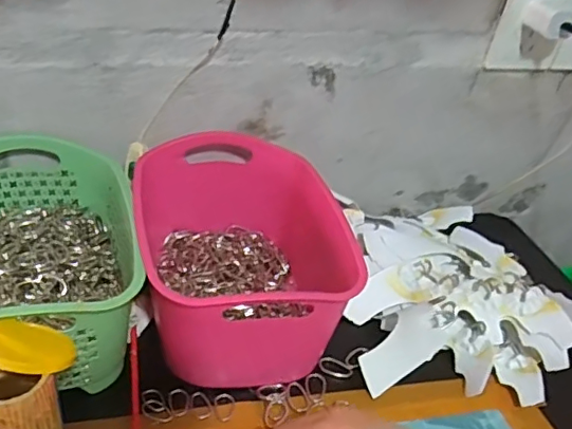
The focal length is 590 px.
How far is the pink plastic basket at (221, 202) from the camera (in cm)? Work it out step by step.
Edge pixels: (245, 133), (245, 389)
Physical size ≈ 26.0 cm
Size in pixels = 389 - 133 = 256 px
Depth = focal length × physical size / size in pixels = 590 × 26.0 / 256 = 59.9 cm
